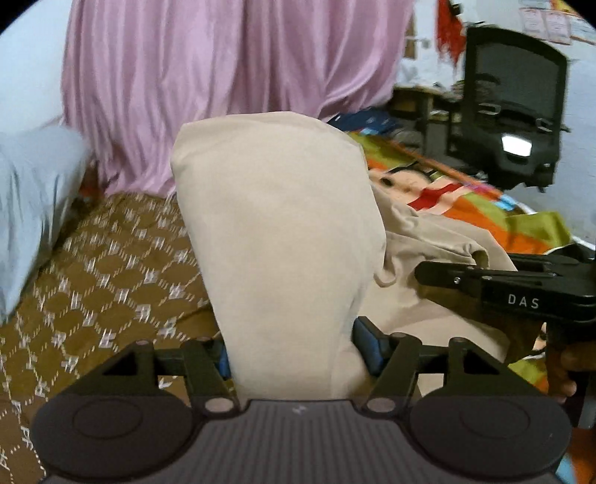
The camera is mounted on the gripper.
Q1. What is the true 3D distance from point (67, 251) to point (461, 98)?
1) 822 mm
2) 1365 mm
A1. 2

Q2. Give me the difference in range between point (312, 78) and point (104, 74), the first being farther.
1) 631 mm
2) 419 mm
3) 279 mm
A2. 2

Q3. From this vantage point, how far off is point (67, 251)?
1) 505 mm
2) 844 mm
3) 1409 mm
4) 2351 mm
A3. 1

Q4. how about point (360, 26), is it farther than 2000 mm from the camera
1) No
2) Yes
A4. 1

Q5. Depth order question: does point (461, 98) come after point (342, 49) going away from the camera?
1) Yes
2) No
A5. 2

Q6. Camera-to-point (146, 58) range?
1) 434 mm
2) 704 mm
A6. 2

